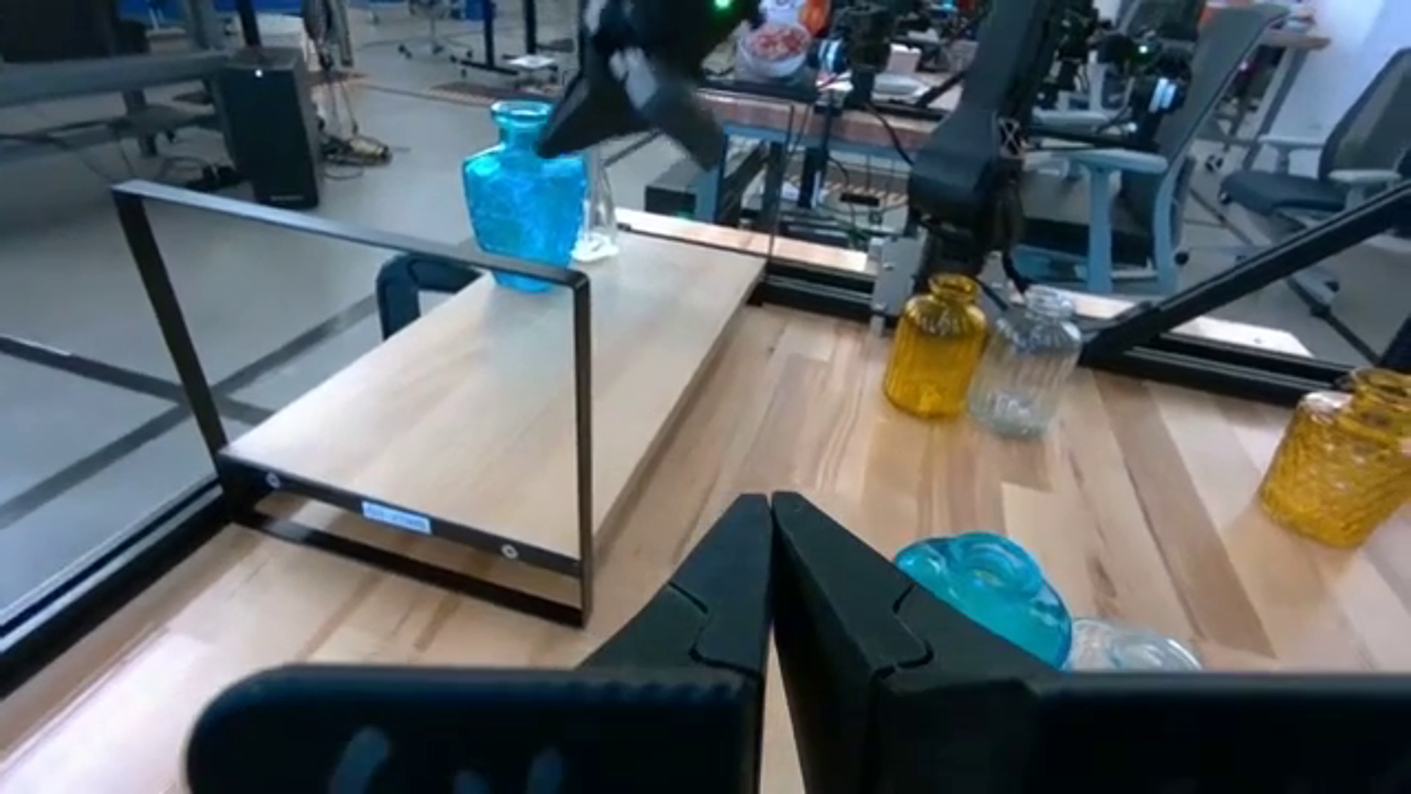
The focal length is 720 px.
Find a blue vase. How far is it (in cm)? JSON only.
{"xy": [525, 190], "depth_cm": 49.5}
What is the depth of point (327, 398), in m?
0.405
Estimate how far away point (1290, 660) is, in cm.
36.6
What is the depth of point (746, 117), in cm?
161.3
